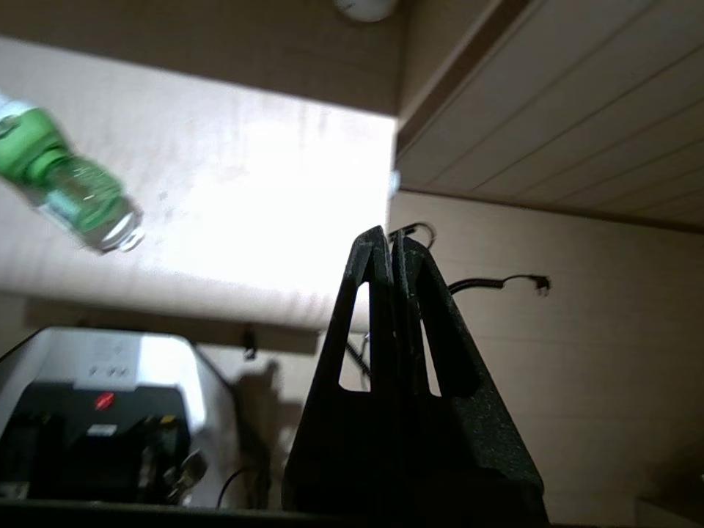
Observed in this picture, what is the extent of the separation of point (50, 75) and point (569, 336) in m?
1.424

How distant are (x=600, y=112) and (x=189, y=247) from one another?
0.764 meters

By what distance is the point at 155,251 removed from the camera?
16.20 inches

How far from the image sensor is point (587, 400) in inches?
55.32

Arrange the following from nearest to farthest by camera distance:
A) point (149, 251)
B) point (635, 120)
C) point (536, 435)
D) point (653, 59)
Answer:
point (149, 251) → point (653, 59) → point (635, 120) → point (536, 435)

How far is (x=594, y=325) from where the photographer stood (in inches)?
56.98

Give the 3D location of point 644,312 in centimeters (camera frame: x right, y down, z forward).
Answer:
(92.1, 15.4, 148.6)

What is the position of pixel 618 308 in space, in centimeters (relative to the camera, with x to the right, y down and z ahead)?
(83.0, 13.8, 147.0)

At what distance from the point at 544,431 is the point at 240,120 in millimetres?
1285

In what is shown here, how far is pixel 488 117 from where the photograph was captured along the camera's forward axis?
88.7cm

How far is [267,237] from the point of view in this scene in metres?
0.431

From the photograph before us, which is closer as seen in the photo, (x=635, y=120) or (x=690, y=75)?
(x=690, y=75)

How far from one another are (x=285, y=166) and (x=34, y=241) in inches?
8.84

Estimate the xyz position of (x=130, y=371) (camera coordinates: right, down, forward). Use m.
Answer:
(-0.412, 0.199, 0.866)

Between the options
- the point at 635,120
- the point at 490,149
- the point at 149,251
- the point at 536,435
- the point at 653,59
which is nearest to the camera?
the point at 149,251

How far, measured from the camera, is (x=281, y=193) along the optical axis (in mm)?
438

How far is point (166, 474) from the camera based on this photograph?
2.841ft

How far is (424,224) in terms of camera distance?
4.435 feet

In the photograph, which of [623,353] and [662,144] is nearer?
[662,144]

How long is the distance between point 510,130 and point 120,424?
927mm

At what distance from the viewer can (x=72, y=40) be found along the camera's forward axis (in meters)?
0.421

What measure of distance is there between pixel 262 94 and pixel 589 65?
52.3 cm

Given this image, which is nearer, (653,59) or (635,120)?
(653,59)
